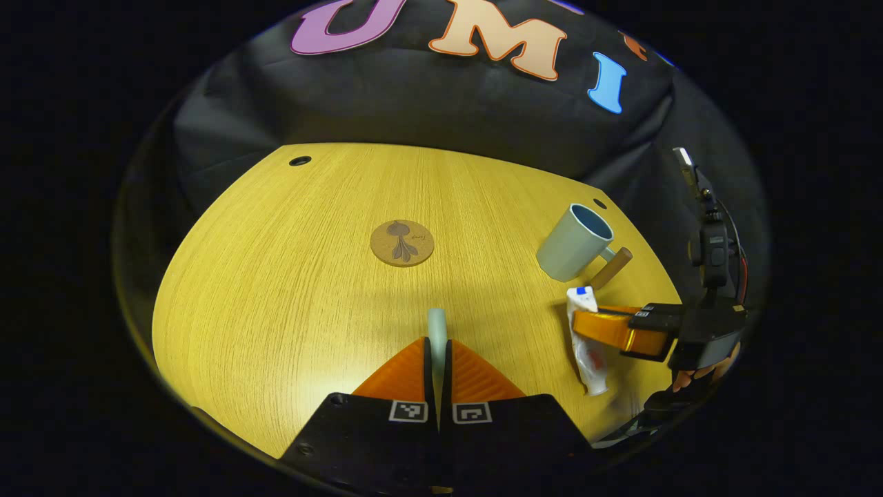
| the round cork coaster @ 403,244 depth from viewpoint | 26.8 cm. |
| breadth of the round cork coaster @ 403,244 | 7.8 cm. |
